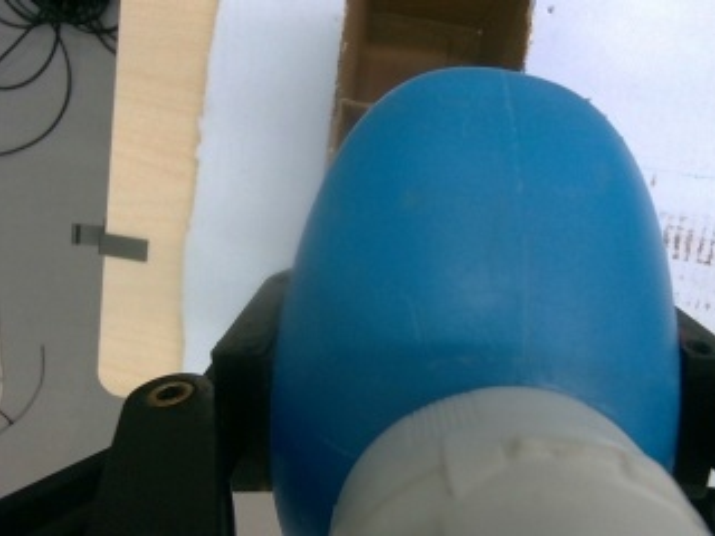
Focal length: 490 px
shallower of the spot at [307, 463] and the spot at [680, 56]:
the spot at [307, 463]
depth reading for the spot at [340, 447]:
6.7 centimetres
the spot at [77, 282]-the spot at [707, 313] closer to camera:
the spot at [707, 313]
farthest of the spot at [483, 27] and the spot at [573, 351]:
the spot at [483, 27]
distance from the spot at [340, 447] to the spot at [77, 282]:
128.9 centimetres
